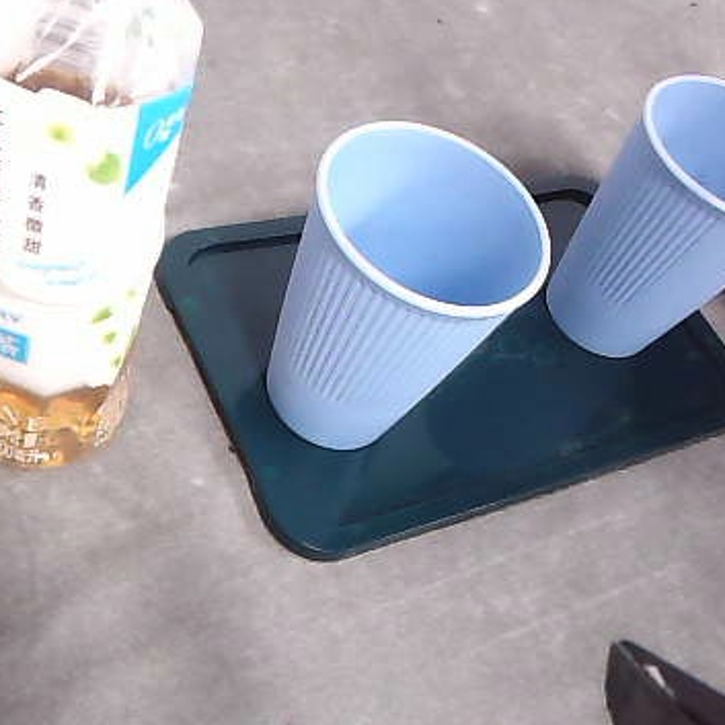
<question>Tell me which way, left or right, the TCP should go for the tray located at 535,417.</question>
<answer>right</answer>
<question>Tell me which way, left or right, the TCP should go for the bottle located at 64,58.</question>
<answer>left</answer>
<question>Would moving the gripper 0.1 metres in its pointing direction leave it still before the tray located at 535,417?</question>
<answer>yes</answer>
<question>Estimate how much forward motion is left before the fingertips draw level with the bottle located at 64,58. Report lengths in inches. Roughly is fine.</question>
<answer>5 inches</answer>
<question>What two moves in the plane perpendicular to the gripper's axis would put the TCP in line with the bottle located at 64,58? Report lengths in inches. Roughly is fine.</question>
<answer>left 2 inches / up 3 inches</answer>
